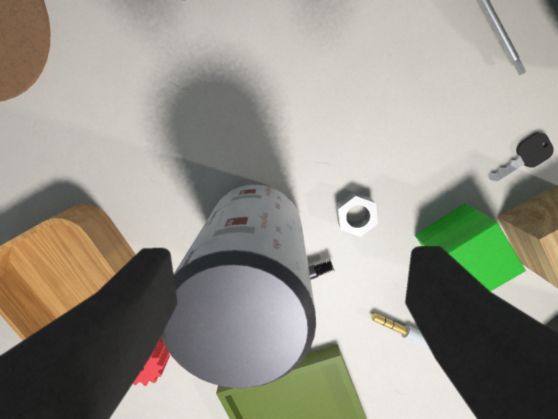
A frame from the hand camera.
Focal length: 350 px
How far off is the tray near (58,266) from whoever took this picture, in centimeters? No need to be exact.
around 27 cm
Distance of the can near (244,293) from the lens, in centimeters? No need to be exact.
around 14 cm
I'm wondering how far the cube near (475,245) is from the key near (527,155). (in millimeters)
around 78 mm
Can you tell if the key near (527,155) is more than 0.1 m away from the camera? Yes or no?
yes
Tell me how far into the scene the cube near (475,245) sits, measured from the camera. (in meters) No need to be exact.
around 0.22 m
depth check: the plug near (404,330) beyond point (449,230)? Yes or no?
yes
